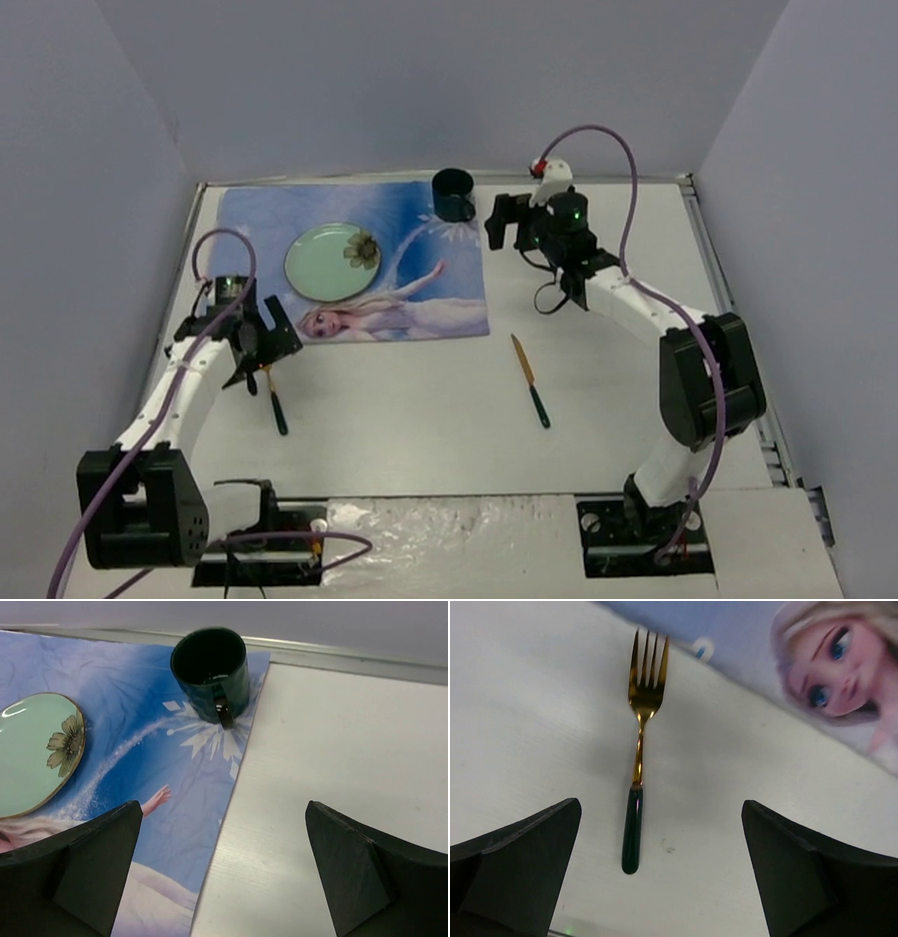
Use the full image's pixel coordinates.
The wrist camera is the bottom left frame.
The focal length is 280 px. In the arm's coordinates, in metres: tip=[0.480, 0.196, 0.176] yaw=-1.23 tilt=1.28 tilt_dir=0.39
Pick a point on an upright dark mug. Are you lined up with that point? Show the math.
Upright dark mug: at (210, 667)
Spot straight below the gripper: (250, 850)
Error right in the picture ≈ -0.040 m
Error up in the picture ≈ 0.231 m
Picture right, in the arm's axes = (cos(yaw), sin(yaw)) = (cos(-1.23), sin(-1.23)) = (0.334, -0.942)
Picture up, in the arm's axes = (-sin(yaw), cos(yaw)) = (0.942, 0.334)
Move = error right × picture right + error up × picture up = -0.040 × (0.334, -0.942) + 0.231 × (0.942, 0.334) = (0.204, 0.115) m
New position = tip + move = (0.480, 0.196) + (0.204, 0.115) = (0.684, 0.311) m
Distance to move = √(0.204² + 0.115²) = 0.234 m
Lined up (within 0.02 m)? 0.234 ≥ 0.02, so no
